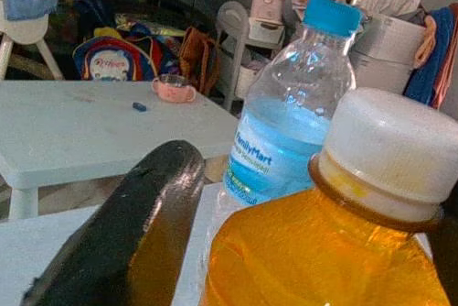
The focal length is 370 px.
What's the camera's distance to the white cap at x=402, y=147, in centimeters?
6.8 centimeters
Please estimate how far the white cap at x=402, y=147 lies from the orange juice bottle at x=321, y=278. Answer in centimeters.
3.1 centimeters
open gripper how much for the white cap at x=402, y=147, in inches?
1.1 inches
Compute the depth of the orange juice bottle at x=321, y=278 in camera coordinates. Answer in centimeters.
7.6 centimeters
